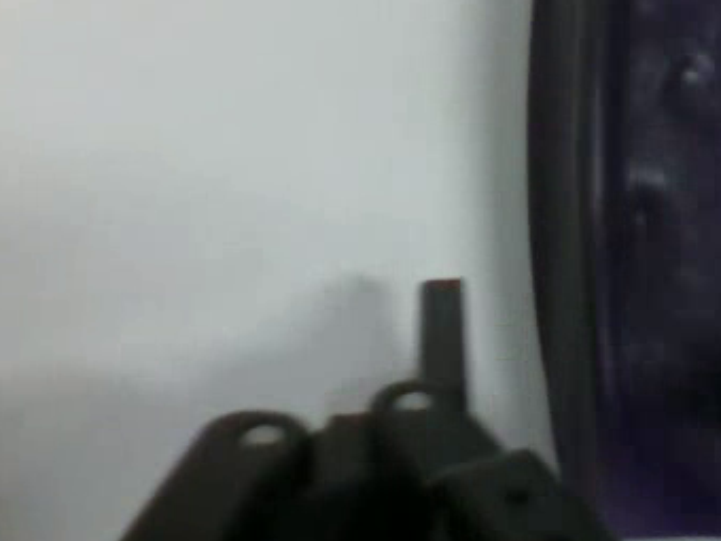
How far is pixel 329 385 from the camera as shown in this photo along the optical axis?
224 millimetres

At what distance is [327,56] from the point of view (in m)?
0.230

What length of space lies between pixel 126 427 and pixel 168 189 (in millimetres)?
41

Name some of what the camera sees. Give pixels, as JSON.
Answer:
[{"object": "eggplant", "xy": [671, 1]}]

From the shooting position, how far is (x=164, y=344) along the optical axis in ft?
0.734

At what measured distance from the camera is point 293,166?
228 mm

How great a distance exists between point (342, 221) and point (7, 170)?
0.058 m

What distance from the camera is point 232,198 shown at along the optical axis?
0.744 ft

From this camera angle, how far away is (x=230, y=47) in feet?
0.750

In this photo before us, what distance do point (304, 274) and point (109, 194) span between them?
3.7 cm

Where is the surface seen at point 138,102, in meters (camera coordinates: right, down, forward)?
(-0.039, -0.030, 0.227)

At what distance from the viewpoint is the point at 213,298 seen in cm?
22.5

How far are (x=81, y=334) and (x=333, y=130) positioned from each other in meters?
0.056

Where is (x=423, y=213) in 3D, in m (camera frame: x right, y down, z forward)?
(0.011, -0.010, 0.229)

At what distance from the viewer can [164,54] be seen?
228 mm
